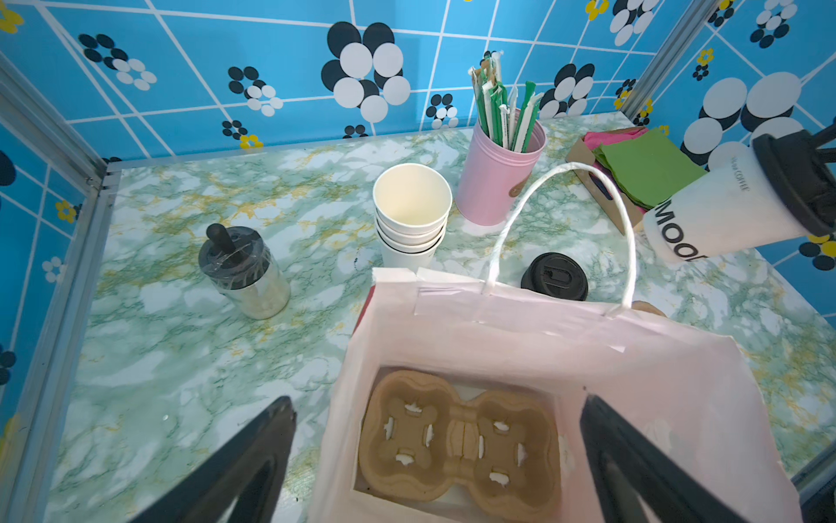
Direction to move the gripper sideways, toward the lid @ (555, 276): right.
In image terms, the vertical direction the brown cup carrier must move to reach the white cup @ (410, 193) is up.
For the lid to get to the white cup, it must be dragged across the image to the left.
Toward the lid, the brown cup carrier must move in the image in this vertical direction: up.
